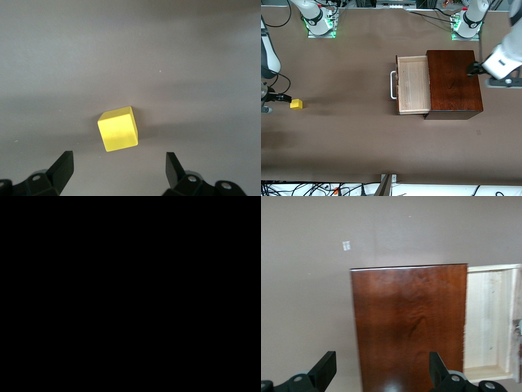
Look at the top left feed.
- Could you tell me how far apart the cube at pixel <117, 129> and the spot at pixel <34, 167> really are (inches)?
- 7.6 inches
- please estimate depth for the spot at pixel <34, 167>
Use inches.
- 11.4 inches
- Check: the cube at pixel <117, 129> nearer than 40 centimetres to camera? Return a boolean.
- true
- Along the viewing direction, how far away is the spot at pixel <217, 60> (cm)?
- 25.0 centimetres
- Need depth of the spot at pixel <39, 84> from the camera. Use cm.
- 26.0 centimetres
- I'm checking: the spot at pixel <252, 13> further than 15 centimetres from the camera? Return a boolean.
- true
